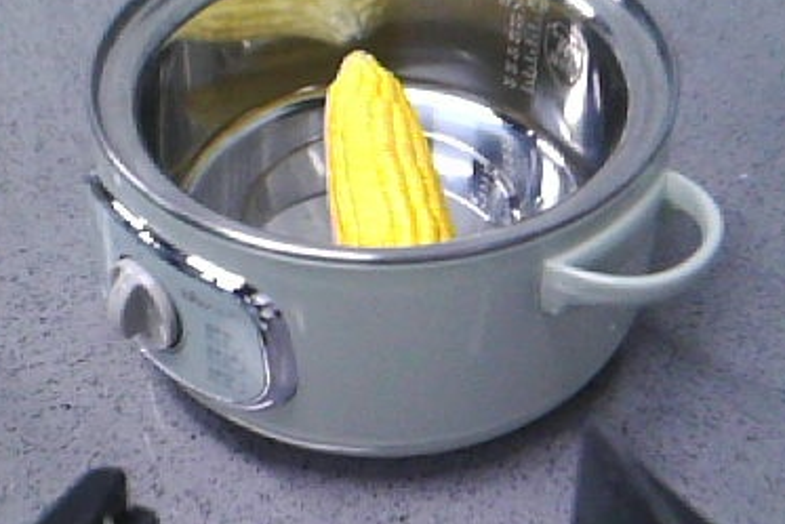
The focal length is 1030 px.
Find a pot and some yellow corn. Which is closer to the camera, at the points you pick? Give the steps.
Pot: at (407, 339), depth ≈ 36.3 cm
Yellow corn: at (379, 163), depth ≈ 43.9 cm
Compare the depths: 36.3 < 43.9
Closer to the camera: pot
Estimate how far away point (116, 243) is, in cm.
39.5
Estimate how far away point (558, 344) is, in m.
0.391
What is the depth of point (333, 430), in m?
0.401
